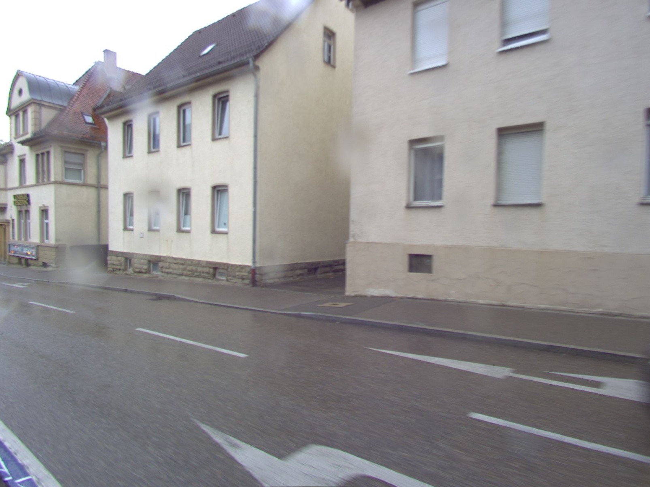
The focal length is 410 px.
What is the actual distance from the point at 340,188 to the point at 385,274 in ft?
22.3

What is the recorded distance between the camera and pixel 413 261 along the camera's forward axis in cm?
936

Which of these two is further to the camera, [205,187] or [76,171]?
[76,171]

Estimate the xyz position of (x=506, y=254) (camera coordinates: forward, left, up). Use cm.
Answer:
(807, -356, -21)

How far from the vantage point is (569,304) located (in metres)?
7.46

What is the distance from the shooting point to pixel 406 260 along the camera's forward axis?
9362 mm

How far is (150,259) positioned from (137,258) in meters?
0.92

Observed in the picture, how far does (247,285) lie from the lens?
1277 centimetres

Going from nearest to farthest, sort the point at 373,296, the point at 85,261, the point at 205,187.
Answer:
the point at 373,296 < the point at 205,187 < the point at 85,261

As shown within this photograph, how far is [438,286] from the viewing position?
892cm

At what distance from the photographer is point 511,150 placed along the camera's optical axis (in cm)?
816

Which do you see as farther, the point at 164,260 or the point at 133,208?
the point at 133,208

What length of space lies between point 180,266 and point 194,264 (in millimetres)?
866

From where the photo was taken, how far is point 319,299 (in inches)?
400

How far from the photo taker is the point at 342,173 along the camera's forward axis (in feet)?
52.2

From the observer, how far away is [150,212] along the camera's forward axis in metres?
16.4

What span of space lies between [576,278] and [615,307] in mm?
712

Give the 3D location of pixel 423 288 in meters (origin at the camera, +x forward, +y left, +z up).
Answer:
(9.14, -2.18, -0.97)

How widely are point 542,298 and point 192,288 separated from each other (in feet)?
31.7

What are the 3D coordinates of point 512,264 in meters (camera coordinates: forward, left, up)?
(8.02, -3.65, -0.40)

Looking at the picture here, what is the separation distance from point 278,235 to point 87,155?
679 inches

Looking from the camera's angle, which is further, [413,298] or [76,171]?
[76,171]

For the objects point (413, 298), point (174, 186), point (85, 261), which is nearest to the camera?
point (413, 298)
